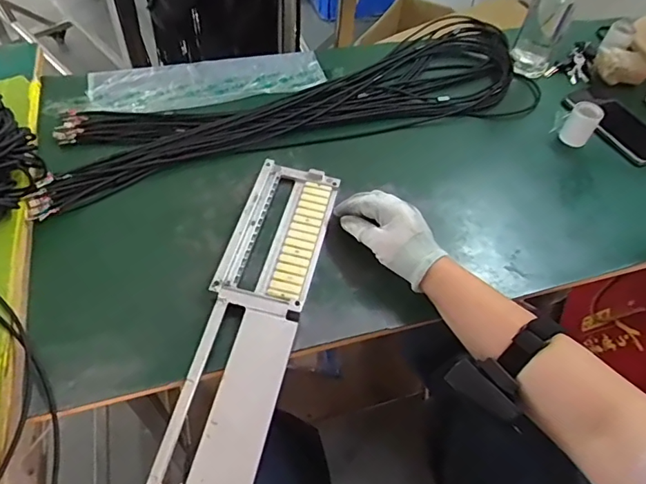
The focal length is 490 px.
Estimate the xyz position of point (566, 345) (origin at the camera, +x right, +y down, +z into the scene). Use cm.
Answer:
(22.2, 9.4, 44.2)

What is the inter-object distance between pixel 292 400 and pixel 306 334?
471 mm

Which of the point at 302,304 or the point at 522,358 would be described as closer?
the point at 522,358

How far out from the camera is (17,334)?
18.15 inches

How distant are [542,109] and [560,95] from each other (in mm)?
63

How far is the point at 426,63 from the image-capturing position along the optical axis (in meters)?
0.79

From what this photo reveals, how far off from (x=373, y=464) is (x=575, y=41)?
973 millimetres

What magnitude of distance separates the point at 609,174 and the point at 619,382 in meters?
0.41

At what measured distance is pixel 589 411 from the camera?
0.41 meters

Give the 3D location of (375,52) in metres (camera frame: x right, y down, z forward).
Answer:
(0.087, -0.319, 0.815)

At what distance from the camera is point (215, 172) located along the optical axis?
61.5 cm

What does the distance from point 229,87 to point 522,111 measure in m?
0.44

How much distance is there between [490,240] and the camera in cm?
59.3

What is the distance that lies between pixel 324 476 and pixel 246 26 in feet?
2.52

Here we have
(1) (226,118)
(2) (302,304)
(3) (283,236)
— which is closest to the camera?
(2) (302,304)

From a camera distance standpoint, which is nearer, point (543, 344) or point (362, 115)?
point (543, 344)

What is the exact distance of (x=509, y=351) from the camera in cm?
44.7

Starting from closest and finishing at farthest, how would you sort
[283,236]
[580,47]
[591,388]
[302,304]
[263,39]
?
[591,388] → [302,304] → [283,236] → [580,47] → [263,39]

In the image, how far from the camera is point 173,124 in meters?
0.65

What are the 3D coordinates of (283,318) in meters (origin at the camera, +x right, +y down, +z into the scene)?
(-0.040, 0.078, 0.495)

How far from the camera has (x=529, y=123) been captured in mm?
728

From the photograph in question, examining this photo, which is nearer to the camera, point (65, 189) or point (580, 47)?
point (65, 189)

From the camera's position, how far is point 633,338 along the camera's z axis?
2.473 ft
